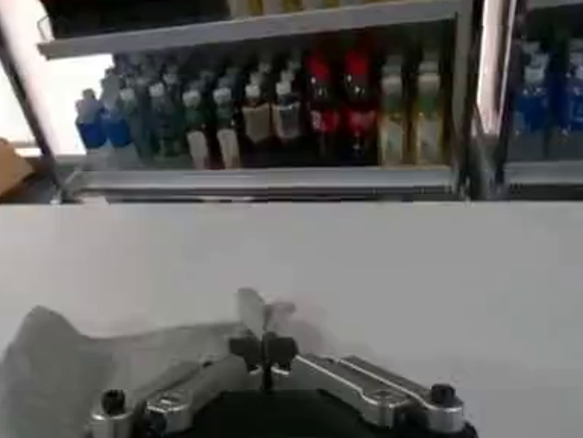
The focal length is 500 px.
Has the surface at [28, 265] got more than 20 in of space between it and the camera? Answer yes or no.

no

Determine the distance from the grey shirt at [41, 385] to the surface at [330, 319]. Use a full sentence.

The estimated distance from the surface at [330, 319] to the grey shirt at [41, 385] is 5.3 in.

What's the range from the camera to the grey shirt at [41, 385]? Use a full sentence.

The picture puts the grey shirt at [41, 385] at a depth of 8.3 in.

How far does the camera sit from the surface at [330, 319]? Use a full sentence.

From the lens, the surface at [330, 319] is about 9.2 in away.

